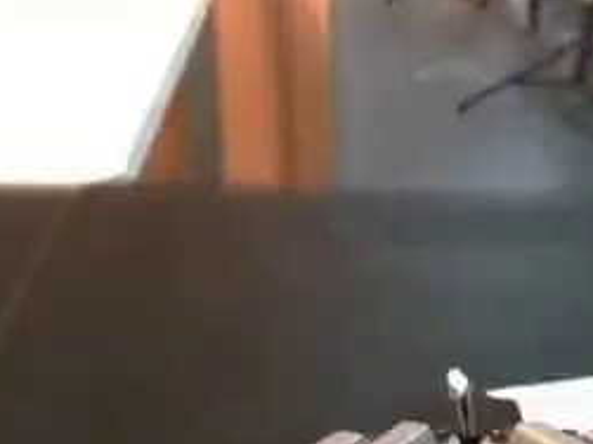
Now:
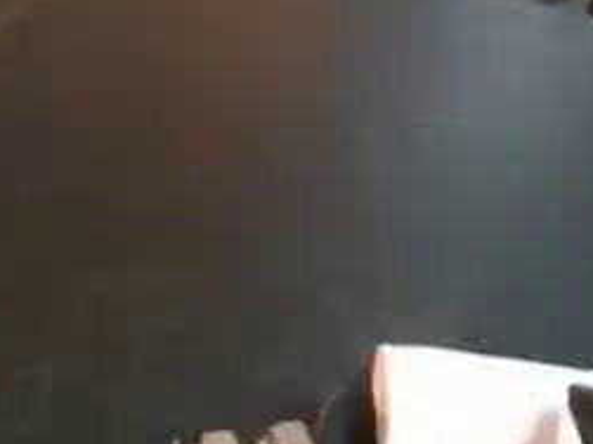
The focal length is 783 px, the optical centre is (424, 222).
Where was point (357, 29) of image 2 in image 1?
[356, 301]
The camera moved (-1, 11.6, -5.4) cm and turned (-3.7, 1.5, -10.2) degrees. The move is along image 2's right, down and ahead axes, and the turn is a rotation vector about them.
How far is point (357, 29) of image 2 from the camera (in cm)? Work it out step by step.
Match in image 1: (356, 301)
Lens distortion: small
With the camera's turn undone = (356, 301) rotated by (3.7, -1.5, 10.2) degrees = (327, 236)
Disparity in y = 236 - 29 = 207 px
Pixels from centre = 236 - 222 = 14 px
Depth = (focal length · move down - pixels from centre · move ahead) / disparity = (783 · 11.6 - 14 · (-5.4)) / 207 = (9082.8 - (-75.6)) / 207 = 9158.4 / 207 = 44.2 cm
